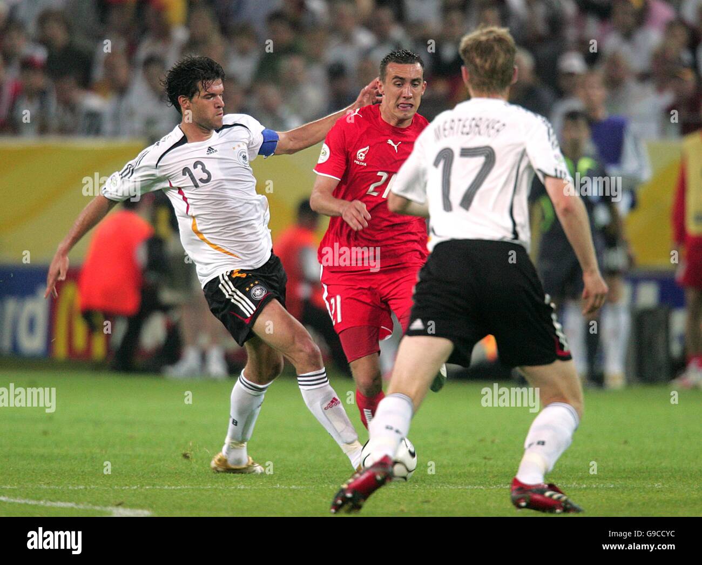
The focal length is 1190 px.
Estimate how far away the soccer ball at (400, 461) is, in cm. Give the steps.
Opposite edges: (360, 460), (417, 460)
Actual span: about 32.8 cm
Apparent span = 417 - 360 = 57 px
Depth = focal length * actual span / apparent span = 1190 * 32.8 / 57 = 684.8 cm
